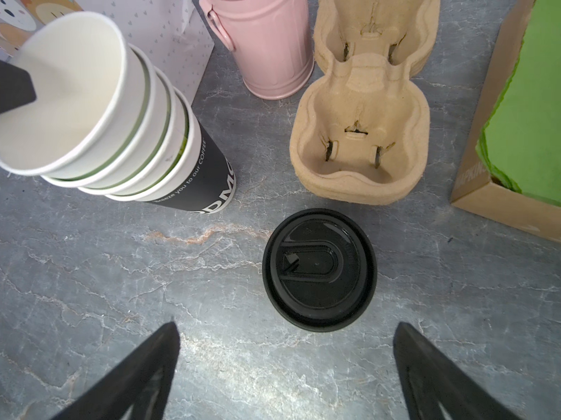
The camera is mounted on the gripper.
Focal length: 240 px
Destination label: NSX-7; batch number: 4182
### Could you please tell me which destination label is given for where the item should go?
The destination label is NSX-7.

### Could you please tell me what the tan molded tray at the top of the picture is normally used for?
Carrying drink cups

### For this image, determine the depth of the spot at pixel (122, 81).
112 mm

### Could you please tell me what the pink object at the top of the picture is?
It is a small pink bucket.

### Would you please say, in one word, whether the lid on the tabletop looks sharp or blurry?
Sharp

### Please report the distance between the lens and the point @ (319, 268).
180 mm

